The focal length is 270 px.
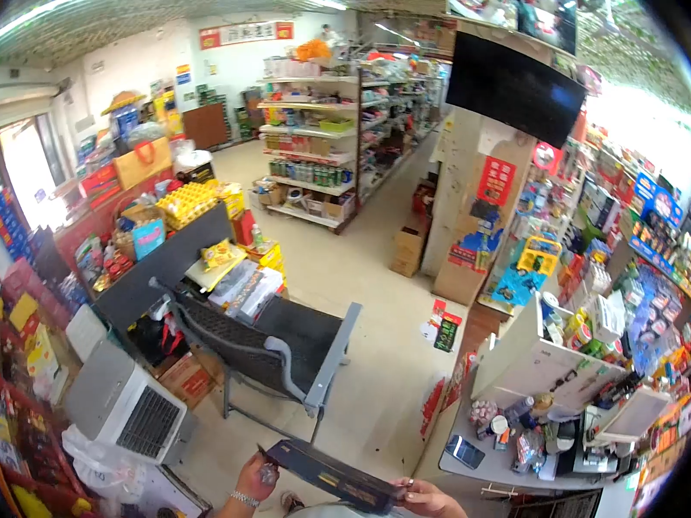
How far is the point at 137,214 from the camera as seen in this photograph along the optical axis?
1157mm

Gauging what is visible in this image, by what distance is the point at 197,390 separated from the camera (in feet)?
3.92

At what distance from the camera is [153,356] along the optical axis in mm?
1195

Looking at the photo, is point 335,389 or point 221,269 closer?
point 221,269

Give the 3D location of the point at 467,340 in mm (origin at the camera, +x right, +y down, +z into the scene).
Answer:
(959, 628, 1844)

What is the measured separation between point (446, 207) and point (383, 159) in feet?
6.40

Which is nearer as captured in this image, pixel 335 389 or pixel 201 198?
pixel 201 198

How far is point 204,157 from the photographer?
4.946ft

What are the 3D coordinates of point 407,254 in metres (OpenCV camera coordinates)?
(0.538, -0.038, 2.245)

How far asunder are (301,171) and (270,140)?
43.8 centimetres

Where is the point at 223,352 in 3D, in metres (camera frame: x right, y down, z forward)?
(-0.518, 0.405, 1.007)

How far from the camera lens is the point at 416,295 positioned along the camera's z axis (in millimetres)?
2338

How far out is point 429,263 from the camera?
212.7 cm

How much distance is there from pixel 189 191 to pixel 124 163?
457 millimetres

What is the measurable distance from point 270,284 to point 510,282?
171.2 cm

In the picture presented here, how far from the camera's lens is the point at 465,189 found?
151.9cm

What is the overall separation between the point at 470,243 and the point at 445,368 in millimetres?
854

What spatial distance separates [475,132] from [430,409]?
5.467 ft

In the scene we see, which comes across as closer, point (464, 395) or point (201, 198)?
point (464, 395)

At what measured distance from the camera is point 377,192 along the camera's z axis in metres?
3.29

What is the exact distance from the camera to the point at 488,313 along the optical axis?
2.17 metres
